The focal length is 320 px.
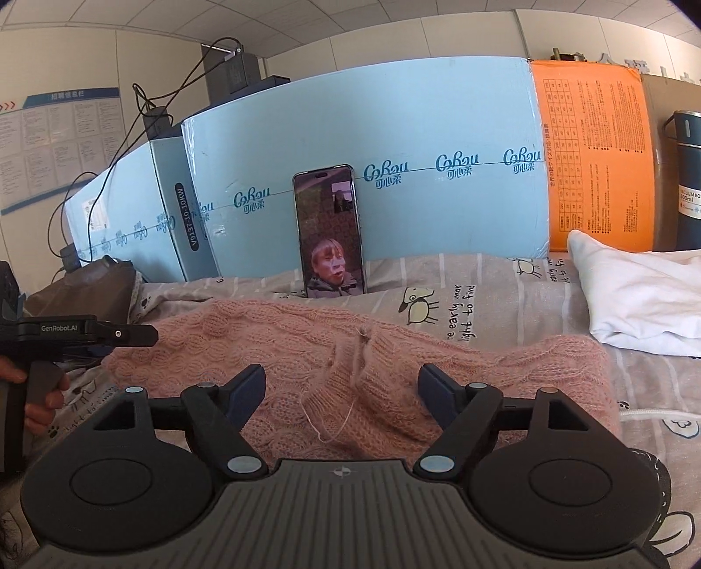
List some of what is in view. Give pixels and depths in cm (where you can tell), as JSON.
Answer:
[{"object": "loose thread", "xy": [322, 440]}, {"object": "orange box", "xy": [592, 158], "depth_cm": 33.3}, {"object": "phone", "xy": [330, 232], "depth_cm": 38.2}, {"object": "dark blue flask", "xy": [688, 184]}, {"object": "white folded garment", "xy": [635, 298]}]

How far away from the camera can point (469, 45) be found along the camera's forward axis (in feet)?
9.285

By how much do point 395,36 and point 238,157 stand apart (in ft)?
13.310

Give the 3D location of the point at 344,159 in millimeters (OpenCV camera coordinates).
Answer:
(6, -160, 374)

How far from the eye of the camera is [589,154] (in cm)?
33.3

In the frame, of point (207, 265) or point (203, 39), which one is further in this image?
point (203, 39)

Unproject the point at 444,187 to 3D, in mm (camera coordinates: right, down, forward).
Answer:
(127, -126, 369)

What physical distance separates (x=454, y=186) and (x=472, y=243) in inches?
3.00

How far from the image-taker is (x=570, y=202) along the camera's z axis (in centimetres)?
37.7

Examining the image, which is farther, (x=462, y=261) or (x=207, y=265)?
(x=207, y=265)

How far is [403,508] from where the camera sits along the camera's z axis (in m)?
0.046

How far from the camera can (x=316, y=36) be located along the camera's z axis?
10.557ft

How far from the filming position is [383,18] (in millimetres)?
2865

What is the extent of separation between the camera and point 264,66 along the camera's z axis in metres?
3.637

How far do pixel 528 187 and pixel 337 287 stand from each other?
0.276 metres

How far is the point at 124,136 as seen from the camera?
2001 mm

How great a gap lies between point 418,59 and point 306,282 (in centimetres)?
31.2

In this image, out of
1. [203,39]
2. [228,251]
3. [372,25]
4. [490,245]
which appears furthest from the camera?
[372,25]
